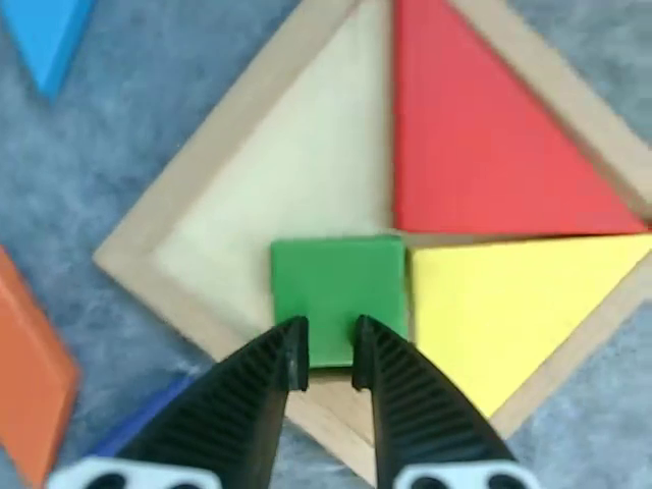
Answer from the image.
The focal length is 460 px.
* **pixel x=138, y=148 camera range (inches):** 4.9
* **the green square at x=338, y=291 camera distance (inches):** 4.8
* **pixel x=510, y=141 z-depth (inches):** 4.7
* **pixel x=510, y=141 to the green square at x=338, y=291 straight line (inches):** 2.4
